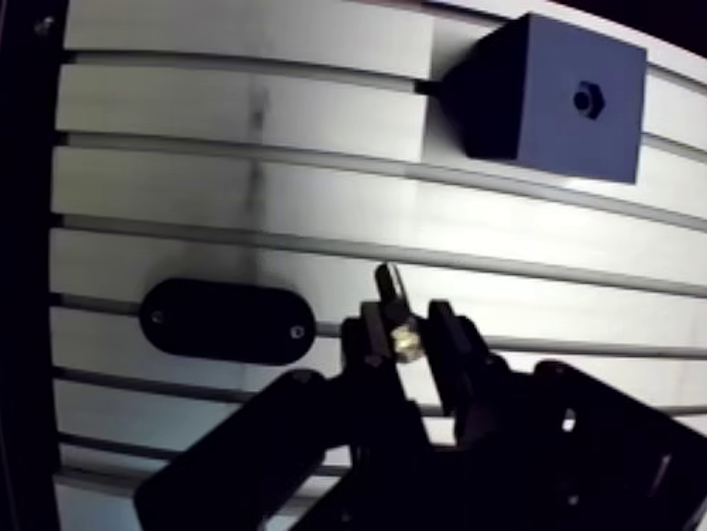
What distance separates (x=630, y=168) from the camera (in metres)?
0.255

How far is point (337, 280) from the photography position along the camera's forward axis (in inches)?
12.61

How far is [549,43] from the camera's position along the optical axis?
0.778 ft

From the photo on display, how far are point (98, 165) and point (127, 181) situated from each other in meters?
0.021

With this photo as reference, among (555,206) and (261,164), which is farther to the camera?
(555,206)

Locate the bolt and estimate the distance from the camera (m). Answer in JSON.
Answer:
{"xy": [395, 304], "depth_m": 0.180}

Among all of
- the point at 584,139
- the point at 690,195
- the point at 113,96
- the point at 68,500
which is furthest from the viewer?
the point at 690,195

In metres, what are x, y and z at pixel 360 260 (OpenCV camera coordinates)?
(0.004, -0.003, 0.320)

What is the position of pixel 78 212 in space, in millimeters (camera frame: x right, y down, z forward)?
(-162, -32, 290)

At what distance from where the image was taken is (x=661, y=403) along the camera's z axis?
37.5 centimetres

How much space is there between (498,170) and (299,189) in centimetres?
12.1

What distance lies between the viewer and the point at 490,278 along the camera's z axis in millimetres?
333

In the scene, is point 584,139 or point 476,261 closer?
point 584,139

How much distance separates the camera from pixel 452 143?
0.312 meters

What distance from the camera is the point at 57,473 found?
1.038 feet

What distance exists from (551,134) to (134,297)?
249 mm

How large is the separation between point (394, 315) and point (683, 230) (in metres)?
0.291

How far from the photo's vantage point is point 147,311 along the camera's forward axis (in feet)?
0.978
